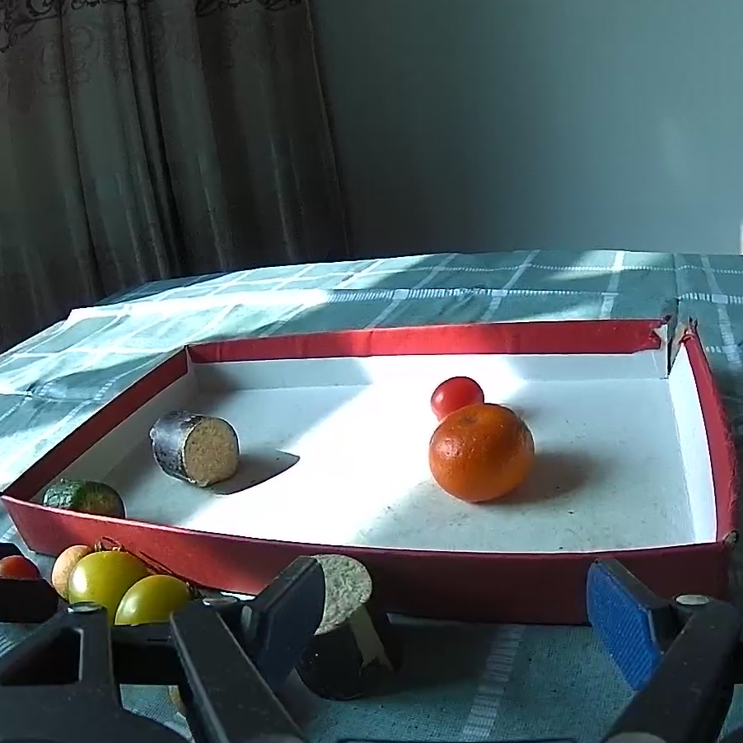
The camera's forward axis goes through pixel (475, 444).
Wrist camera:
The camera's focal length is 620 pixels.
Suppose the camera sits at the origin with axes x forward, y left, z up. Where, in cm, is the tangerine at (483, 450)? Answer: (24.5, -1.1, -1.1)
